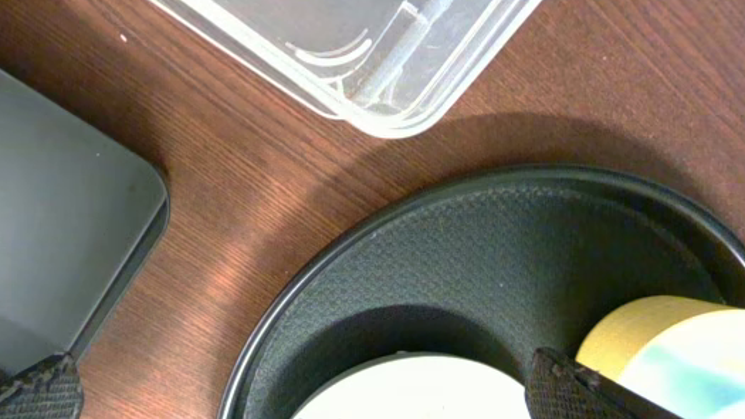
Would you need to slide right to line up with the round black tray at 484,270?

Yes

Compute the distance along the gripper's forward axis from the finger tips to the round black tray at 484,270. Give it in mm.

159 millimetres

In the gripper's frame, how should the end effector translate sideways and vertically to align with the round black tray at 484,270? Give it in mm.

Right by 105 millimetres; down by 78 millimetres

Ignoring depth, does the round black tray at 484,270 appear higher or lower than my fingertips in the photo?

Higher

